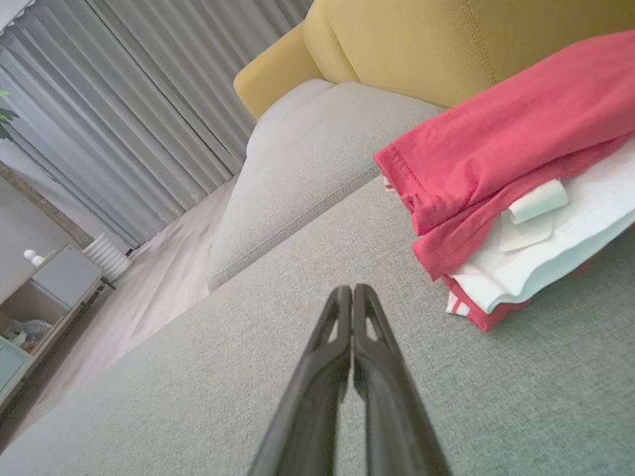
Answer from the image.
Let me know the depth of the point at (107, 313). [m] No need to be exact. 2.49 meters
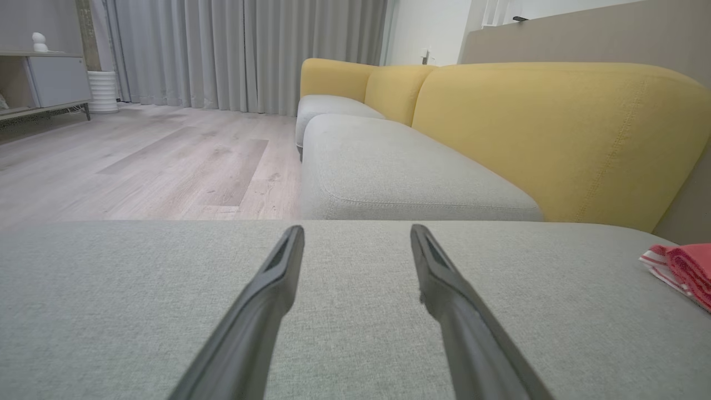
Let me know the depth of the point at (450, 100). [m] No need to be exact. 1.18 meters
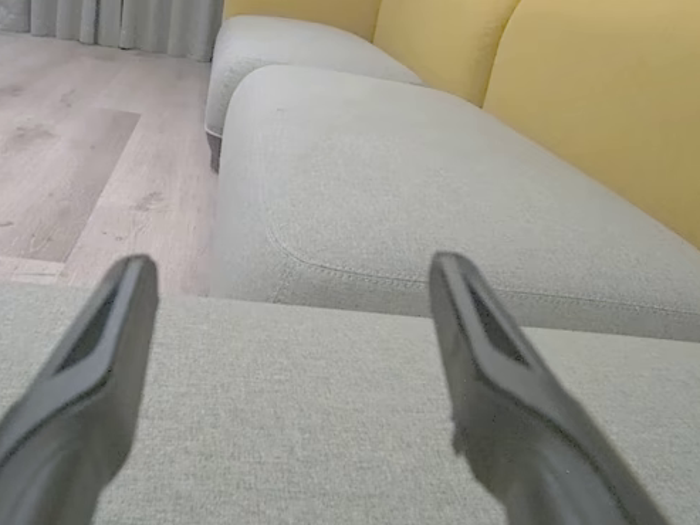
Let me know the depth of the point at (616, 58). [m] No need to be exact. 1.17 meters
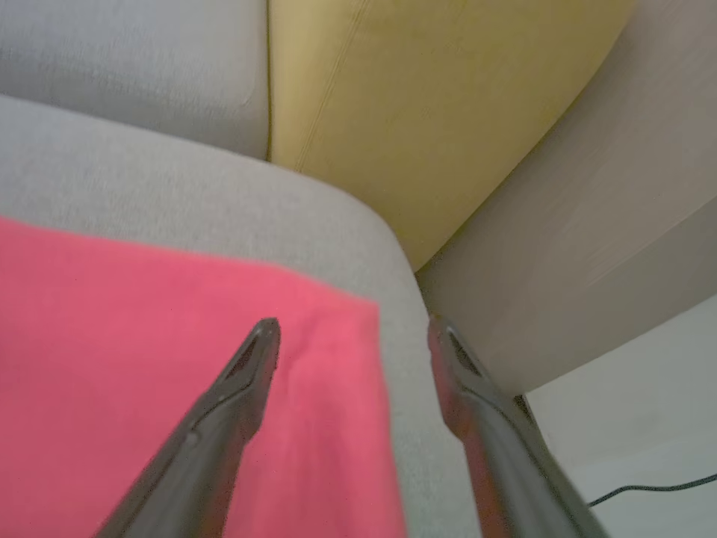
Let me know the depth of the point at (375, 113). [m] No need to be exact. 0.41 meters
